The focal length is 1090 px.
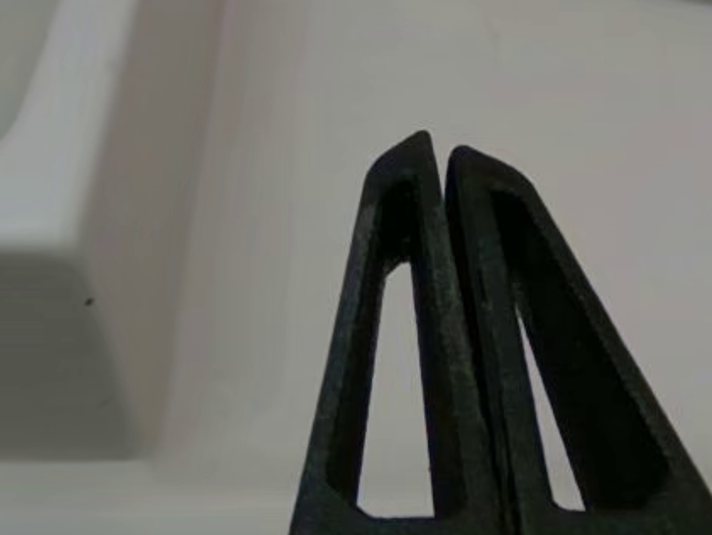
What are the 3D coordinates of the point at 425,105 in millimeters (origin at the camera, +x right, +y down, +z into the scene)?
(17, -40, 269)

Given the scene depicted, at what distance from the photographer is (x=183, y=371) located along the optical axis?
0.713 feet

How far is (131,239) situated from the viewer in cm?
19.4

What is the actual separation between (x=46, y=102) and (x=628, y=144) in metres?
0.140

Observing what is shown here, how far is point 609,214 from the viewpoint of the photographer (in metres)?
0.245

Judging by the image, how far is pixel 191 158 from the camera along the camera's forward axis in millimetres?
249

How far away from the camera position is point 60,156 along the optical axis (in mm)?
177

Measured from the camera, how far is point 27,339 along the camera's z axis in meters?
0.178

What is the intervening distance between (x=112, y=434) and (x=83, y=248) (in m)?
0.042

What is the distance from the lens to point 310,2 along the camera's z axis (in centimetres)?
29.8

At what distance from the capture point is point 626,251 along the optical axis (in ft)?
0.777

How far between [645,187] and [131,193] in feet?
0.395

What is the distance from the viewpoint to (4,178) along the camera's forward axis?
0.565ft

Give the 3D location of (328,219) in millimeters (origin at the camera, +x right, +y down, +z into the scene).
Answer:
(-6, -11, 244)

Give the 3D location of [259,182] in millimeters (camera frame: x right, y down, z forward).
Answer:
(-22, -20, 252)
